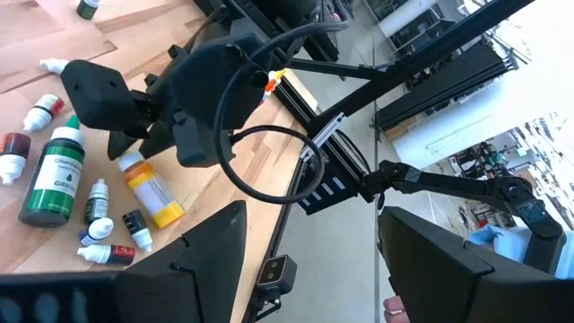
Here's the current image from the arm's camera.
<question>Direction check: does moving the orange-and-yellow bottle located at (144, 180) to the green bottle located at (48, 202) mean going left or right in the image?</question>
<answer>Left</answer>
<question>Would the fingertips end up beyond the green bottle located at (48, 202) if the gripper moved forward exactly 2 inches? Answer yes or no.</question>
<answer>No</answer>
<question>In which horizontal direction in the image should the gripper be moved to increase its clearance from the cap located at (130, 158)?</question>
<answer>Right</answer>
